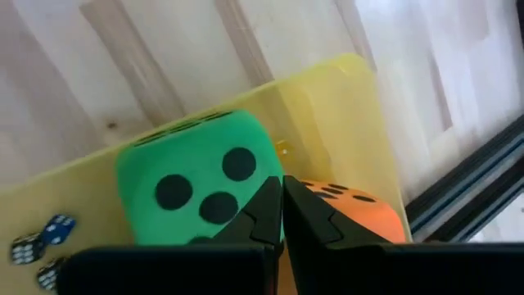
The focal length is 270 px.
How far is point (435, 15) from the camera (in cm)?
26.8
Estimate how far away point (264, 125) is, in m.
0.22
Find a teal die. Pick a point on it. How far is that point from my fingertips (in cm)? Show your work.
Where the fingertips would meet: at (287, 191), depth ≈ 10.9 cm
Teal die: at (193, 171), depth ≈ 12.0 cm
Forward = object depth - fingertip depth = 12.0 - 10.9 = 1.1 cm
Right of the fingertips ≈ -4.1 cm
Down from the fingertips ≈ -0.7 cm
Total distance = √(forward² + right² + down²) = √(1.1² + (-4.1)² + (-0.7)²) = 4.3 cm
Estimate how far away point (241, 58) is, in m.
0.21
